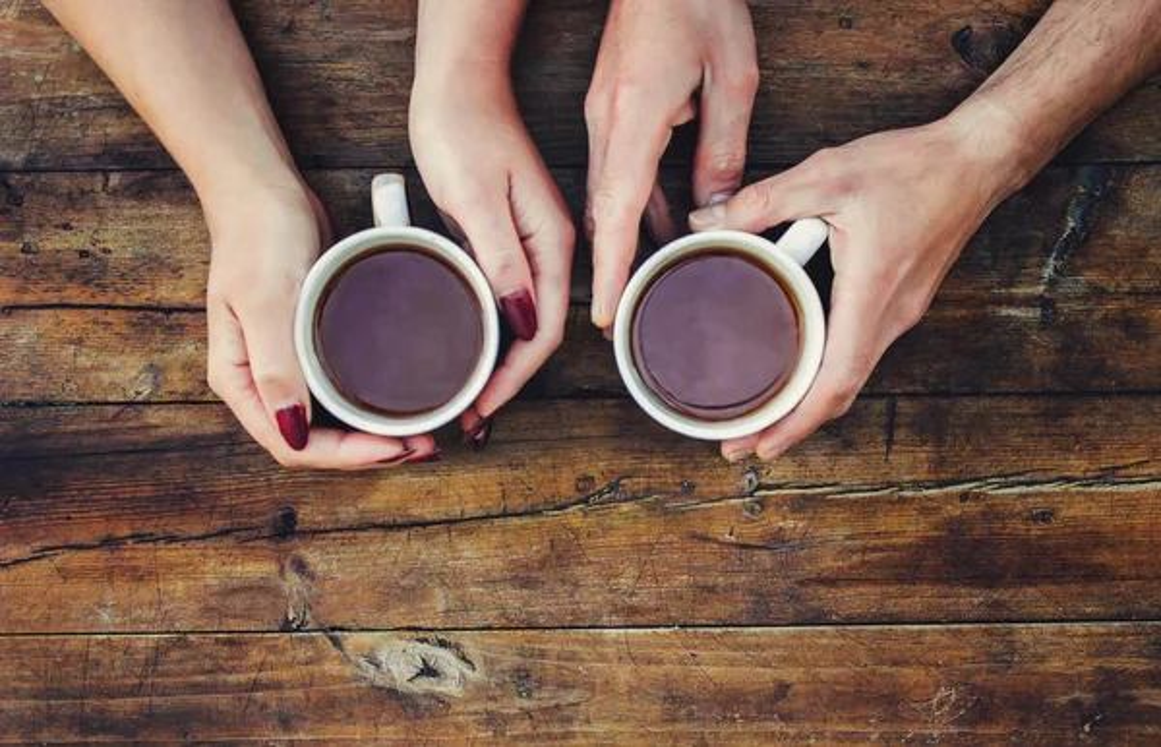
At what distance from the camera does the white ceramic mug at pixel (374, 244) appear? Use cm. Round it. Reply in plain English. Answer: About 49 cm from the camera.
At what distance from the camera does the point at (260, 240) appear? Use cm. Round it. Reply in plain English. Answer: About 51 cm from the camera.
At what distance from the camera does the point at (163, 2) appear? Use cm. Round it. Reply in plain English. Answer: About 53 cm from the camera.
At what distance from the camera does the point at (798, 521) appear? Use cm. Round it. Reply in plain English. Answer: About 58 cm from the camera.
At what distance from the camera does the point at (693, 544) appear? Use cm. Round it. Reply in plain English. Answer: About 58 cm from the camera.
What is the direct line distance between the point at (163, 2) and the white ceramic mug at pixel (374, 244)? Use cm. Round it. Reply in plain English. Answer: roughly 16 cm
